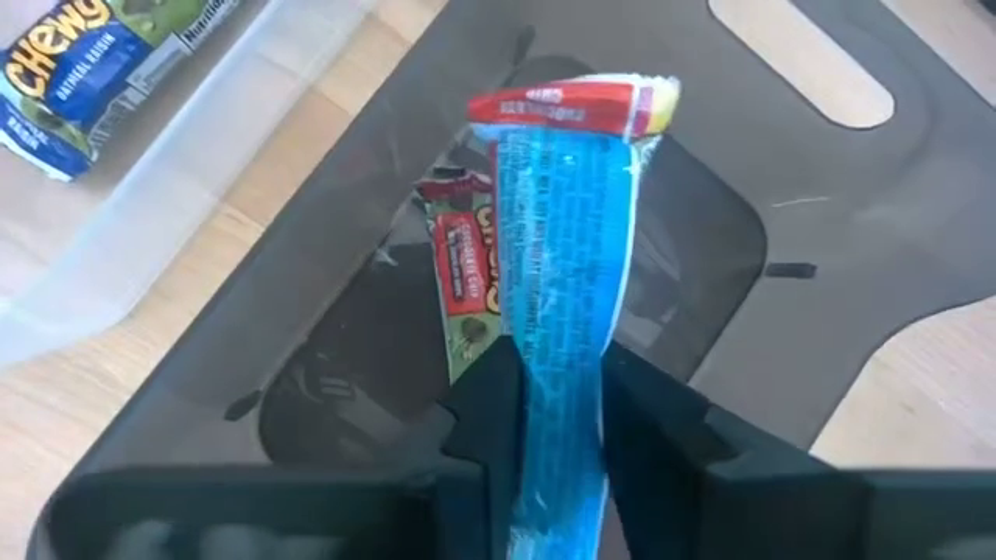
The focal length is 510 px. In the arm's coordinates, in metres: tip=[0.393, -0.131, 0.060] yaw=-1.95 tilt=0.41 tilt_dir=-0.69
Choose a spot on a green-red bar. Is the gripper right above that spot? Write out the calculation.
Green-red bar: at (459, 271)
Going straight down, the gripper lands at: (545, 366)
Error right in the picture ≈ -0.016 m
Error up in the picture ≈ 0.022 m
Picture right, in the arm's axes = (cos(yaw), sin(yaw)) = (cos(-1.95), sin(-1.95)) = (-0.370, -0.929)
Picture up, in the arm's axes = (-sin(yaw), cos(yaw)) = (0.929, -0.370)
Move = error right × picture right + error up × picture up = -0.016 × (-0.370, -0.929) + 0.022 × (0.929, -0.370) = (0.026, 0.007) m
Target = tip + move = (0.393, -0.131) + (0.026, 0.007) = (0.419, -0.124) m
Distance to move = √(0.026² + 0.007²) = 0.027 m
Lined up (within 0.02 m)? 0.027 ≥ 0.02, so no
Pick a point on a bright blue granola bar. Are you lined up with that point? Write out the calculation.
Bright blue granola bar: at (564, 234)
Going straight down, the gripper lands at: (545, 366)
Error right in the picture ≈ -0.002 m
Error up in the picture ≈ 0.026 m
Picture right, in the arm's axes = (cos(yaw), sin(yaw)) = (cos(-1.95), sin(-1.95)) = (-0.370, -0.929)
Picture up, in the arm's axes = (-sin(yaw), cos(yaw)) = (0.929, -0.370)
Move = error right × picture right + error up × picture up = -0.002 × (-0.370, -0.929) + 0.026 × (0.929, -0.370) = (0.025, -0.008) m
Target = tip + move = (0.393, -0.131) + (0.025, -0.008) = (0.418, -0.139) m
Distance to move = √(0.025² + (-0.008)²) = 0.026 m
Lined up (within 0.02 m)? 0.026 ≥ 0.02, so no
